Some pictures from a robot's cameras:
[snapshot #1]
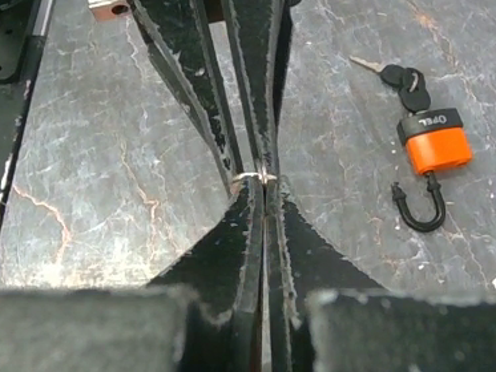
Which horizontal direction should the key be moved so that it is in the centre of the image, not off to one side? Left
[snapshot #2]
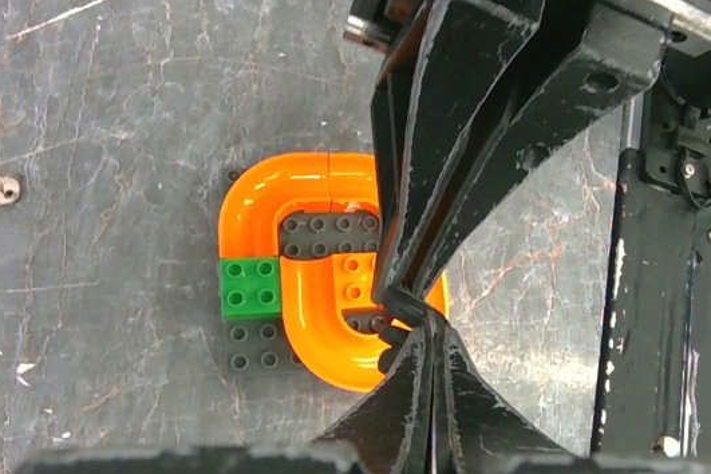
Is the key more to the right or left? Left
